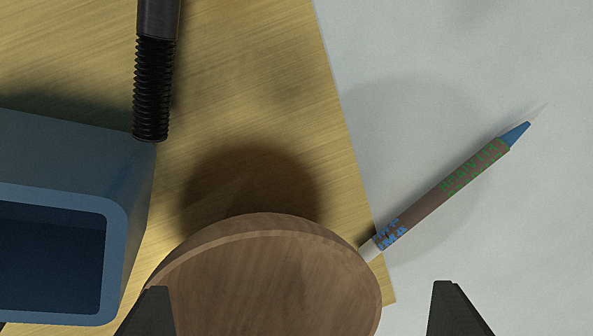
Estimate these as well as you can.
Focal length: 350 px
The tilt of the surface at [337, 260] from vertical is 36 degrees.
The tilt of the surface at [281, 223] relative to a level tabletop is 81 degrees.
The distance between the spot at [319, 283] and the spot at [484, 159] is 13cm.
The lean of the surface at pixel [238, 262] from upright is 90 degrees.
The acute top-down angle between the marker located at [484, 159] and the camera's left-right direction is 43 degrees.
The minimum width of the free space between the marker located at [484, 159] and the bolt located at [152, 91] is 14cm.
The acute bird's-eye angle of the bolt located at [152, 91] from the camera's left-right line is 76 degrees.
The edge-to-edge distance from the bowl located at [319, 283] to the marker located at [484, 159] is 2cm.
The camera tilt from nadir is 29 degrees.
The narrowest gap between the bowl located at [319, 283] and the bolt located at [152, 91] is 4cm.
